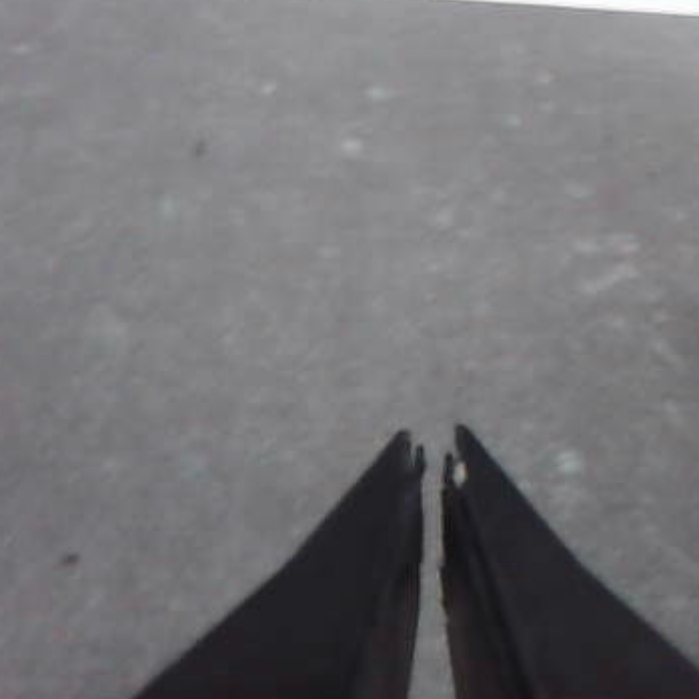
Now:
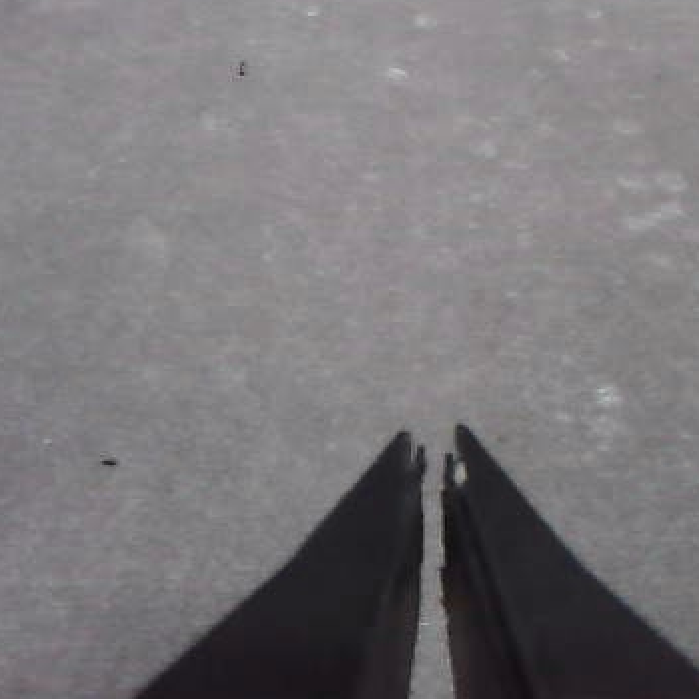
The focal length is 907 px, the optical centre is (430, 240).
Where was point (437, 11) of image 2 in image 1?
[391, 82]
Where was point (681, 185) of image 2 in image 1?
[634, 245]
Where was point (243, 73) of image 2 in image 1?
[200, 153]
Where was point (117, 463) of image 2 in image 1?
[78, 559]
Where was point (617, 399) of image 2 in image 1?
[578, 465]
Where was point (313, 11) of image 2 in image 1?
[268, 88]
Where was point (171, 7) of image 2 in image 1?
[128, 90]
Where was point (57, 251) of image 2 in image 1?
[15, 344]
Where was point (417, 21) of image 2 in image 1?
[371, 93]
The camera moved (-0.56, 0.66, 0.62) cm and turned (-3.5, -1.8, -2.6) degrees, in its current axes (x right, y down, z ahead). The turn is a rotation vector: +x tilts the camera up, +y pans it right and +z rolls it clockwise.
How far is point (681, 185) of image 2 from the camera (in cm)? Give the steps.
Same point in image 1: (634, 245)
Lens distortion: small
Corrected for the turn = (634, 245) rotated by (3.5, 1.8, 2.6) degrees = (665, 199)
Shift in x = 665 − 681 = -16 px
Pixels from centre = 665 − 430 = 235 px
Depth = (focal length × move right − pixels from centre × move ahead) ÷ shift = (907 × (-0.56) − 235 × 0.62) ÷ (-16) = (-507.92 − 145.7) ÷ (-16) = -653.62 ÷ (-16) = 40.9 cm
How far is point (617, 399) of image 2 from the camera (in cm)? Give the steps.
Same point in image 1: (578, 465)
Lens distortion: small
Corrected for the turn = (578, 465) rotated by (3.5, 1.8, 2.6) degrees = (596, 415)
Shift in x = 596 − 617 = -21 px
Pixels from centre = 596 − 430 = 166 px
Depth = (focal length × move right − pixels from centre × move ahead) ÷ shift = (907 × (-0.56) − 166 × 0.62) ÷ (-21) = (-507.92 − 102.92) ÷ (-21) = -610.84 ÷ (-21) = 29.1 cm
